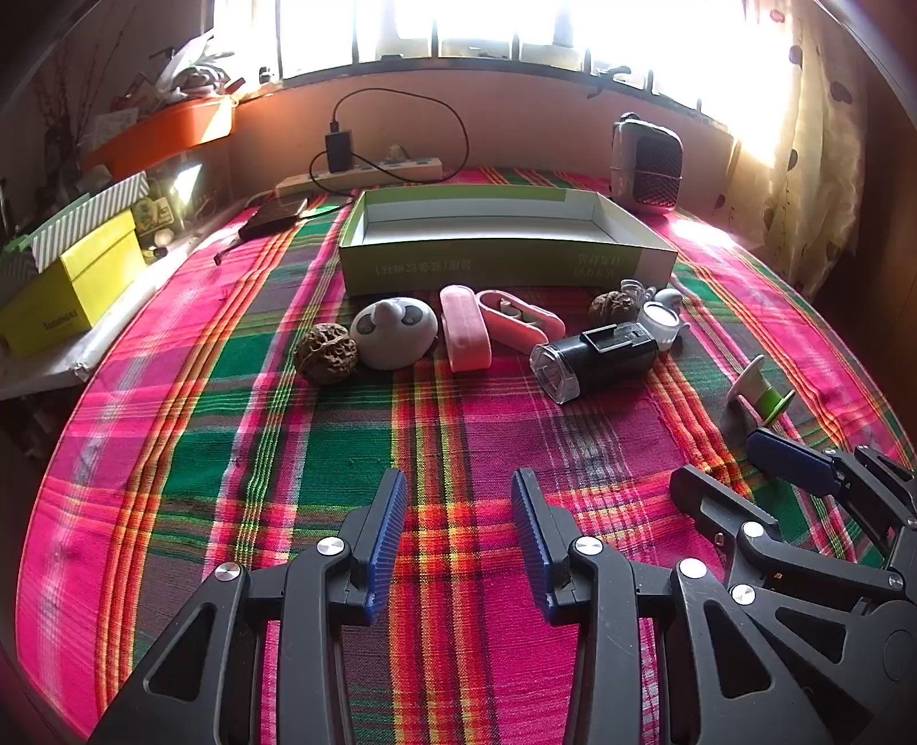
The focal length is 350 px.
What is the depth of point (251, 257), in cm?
28.2
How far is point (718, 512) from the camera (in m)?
0.092
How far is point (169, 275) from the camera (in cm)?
28.1
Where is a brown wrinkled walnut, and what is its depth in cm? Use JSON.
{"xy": [326, 355], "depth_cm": 14.9}
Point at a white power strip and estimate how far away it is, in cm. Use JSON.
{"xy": [424, 169], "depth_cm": 44.5}
